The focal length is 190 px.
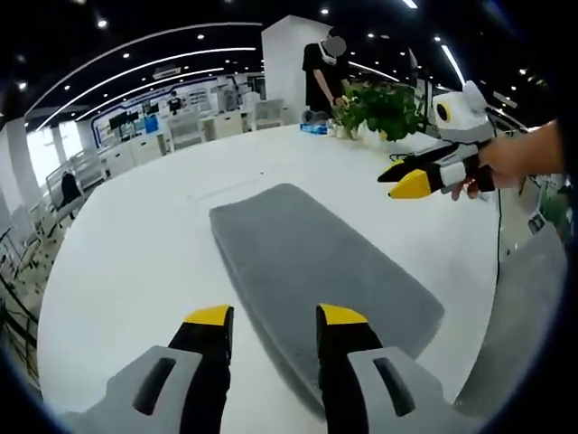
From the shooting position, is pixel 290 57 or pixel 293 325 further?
pixel 290 57

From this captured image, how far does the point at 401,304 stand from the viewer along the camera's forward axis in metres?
0.169

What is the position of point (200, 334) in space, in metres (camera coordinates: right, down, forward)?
(-0.037, 0.052, 0.071)

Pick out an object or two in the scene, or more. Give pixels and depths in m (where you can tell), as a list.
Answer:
- grey towel (316, 268): 0.238 m
- person (323, 67): 1.258 m
- potted plant (379, 103): 0.543 m
- white table (126, 254): 0.269 m
- black cable (498, 254)

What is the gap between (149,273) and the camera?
238 millimetres

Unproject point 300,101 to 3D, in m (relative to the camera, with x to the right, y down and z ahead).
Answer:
(0.290, -1.942, 2.695)

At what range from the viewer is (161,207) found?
39.3cm

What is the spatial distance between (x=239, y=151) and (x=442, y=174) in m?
0.675

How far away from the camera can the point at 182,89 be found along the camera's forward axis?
4.496m

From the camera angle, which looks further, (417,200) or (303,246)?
(417,200)

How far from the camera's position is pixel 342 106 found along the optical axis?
0.681 m

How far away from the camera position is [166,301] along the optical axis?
203mm

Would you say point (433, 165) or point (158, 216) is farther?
point (158, 216)

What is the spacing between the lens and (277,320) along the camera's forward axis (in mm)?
180

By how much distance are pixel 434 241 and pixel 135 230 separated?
23.47 inches

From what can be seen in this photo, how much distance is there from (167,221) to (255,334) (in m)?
0.293

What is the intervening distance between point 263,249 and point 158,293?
0.167 metres

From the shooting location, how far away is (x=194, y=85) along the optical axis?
4.604 metres
